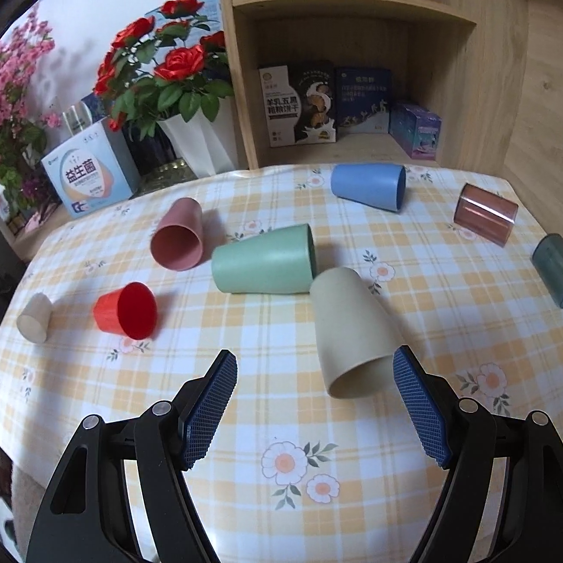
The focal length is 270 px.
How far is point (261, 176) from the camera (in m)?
0.454
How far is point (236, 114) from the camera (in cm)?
40.2
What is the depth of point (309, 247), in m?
0.261
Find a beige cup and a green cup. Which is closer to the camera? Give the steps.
Beige cup: at (359, 339), depth: about 18.7 cm
Green cup: at (274, 260), depth: about 25.4 cm
Comparison: 18.7 < 25.4
Answer: beige cup
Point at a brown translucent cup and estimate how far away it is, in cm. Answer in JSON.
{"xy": [486, 214], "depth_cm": 31.7}
